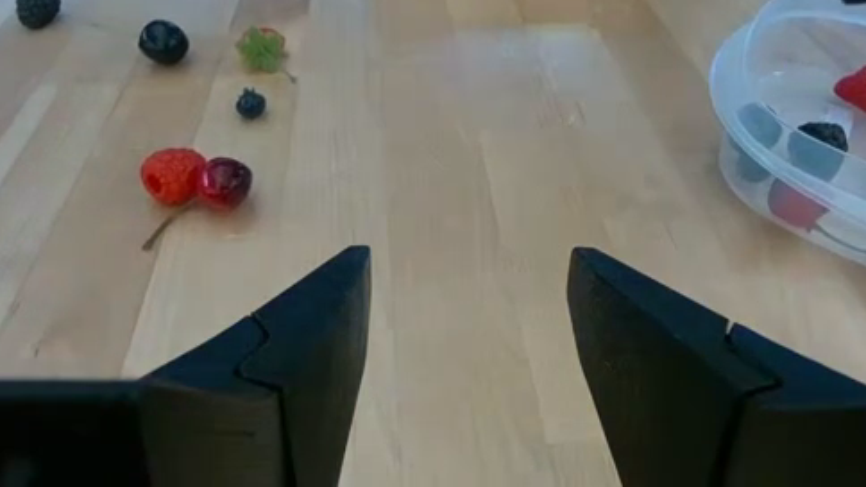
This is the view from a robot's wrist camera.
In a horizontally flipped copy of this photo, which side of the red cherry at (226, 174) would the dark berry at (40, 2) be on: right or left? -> right
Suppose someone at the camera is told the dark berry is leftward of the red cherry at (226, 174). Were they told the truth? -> yes
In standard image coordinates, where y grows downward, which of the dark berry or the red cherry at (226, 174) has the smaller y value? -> the dark berry
